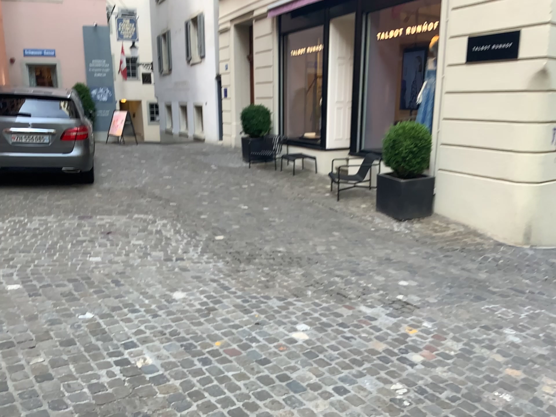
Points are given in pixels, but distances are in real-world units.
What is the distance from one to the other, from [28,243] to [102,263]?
3.30ft

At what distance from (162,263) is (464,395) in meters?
2.82

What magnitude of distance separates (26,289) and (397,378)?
8.95ft

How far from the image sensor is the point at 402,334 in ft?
10.9

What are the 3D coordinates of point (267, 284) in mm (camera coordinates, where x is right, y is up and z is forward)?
(-54, -663, 4055)

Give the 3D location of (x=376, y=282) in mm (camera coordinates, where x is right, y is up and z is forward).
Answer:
(974, -700, 4410)

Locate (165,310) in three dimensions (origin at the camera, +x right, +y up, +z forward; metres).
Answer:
(-0.78, -0.73, 3.33)

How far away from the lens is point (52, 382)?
2346 millimetres

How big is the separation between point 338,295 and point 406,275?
3.61 feet

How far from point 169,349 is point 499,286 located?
3.49 meters

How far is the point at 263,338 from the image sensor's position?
3029mm

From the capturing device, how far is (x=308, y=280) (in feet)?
14.0

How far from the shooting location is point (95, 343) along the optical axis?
278 cm

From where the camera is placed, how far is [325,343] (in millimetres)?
3061

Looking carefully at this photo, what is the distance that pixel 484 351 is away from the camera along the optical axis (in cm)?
314

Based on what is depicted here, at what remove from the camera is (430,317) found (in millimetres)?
3670

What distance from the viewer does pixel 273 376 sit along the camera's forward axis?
8.52 feet

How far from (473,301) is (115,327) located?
3.02 meters
